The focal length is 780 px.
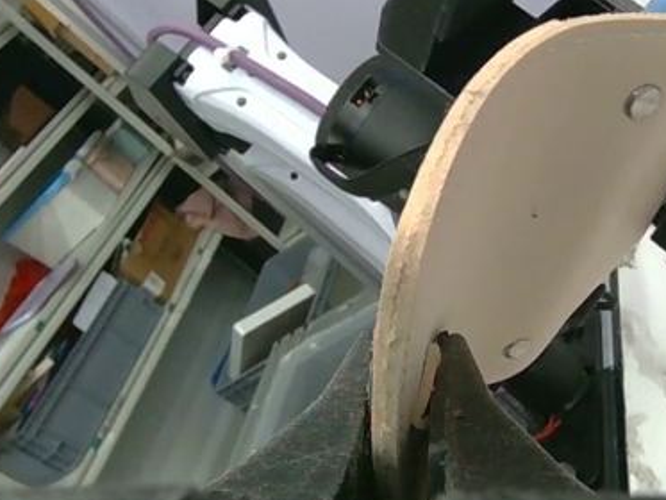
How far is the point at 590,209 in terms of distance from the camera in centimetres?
15.0

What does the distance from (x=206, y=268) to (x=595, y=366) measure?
7.367 ft

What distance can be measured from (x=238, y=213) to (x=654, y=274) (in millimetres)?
2427

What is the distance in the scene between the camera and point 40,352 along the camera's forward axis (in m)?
2.250

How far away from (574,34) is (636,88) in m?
0.026

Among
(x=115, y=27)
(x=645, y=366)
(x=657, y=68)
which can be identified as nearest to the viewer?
(x=657, y=68)

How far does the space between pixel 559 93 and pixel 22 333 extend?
2389mm

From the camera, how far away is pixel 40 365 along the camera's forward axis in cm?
225.1

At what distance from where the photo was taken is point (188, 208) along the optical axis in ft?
9.499

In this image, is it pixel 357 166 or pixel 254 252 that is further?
pixel 254 252

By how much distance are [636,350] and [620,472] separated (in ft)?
0.352

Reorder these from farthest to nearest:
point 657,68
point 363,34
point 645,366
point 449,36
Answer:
1. point 363,34
2. point 645,366
3. point 449,36
4. point 657,68

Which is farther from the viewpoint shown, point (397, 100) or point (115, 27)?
point (115, 27)

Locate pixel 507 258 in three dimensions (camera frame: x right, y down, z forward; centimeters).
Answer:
(3.2, 0.1, 13.9)

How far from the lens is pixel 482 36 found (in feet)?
0.793

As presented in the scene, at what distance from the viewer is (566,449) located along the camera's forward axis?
0.582 m

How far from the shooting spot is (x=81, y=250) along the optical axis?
8.365 feet

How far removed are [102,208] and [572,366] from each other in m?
2.240

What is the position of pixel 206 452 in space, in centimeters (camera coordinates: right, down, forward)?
(-37.5, 61.8, 244.7)

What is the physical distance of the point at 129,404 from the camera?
2273mm

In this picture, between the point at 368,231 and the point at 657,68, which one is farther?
the point at 368,231

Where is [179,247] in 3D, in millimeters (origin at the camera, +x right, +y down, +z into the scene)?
(-515, -10, 2777)

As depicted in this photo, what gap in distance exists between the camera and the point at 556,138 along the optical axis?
0.128 m
